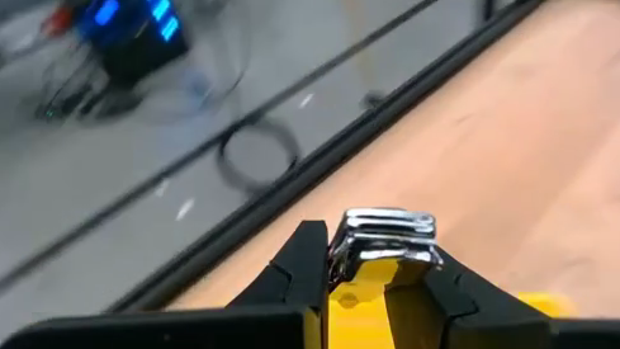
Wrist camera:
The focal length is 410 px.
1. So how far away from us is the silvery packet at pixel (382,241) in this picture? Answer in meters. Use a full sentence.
The silvery packet at pixel (382,241) has a depth from the camera of 0.077 m.
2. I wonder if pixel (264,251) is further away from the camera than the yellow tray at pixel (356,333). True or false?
true
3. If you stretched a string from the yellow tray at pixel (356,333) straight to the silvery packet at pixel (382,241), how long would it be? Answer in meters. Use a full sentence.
The segment joining the yellow tray at pixel (356,333) and the silvery packet at pixel (382,241) has a length of 0.192 m.
